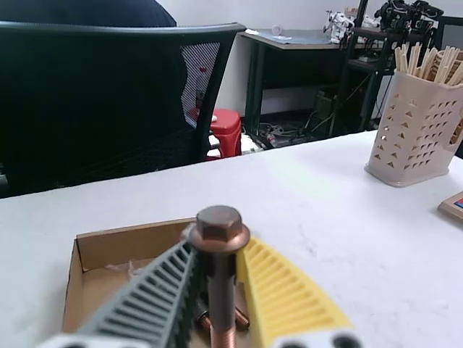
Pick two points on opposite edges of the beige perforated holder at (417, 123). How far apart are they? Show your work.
True span ≈ 15.7 cm
Edges: (403, 186), (435, 82)
Span in the image = √((435 - 403)² + (186 - 82)²) = 109 px
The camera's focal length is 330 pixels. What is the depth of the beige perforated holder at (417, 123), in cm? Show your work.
Distance from the camera = focal length · true span / span in the image = 330 · 15.7 / 109 = 47.5 cm
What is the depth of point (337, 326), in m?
0.084
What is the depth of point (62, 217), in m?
0.419
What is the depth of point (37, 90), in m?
0.571
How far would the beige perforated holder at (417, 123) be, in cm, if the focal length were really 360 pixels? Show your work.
Distance from the camera = focal length · true span / span in the image = 360 · 15.7 / 109 = 51.9 cm
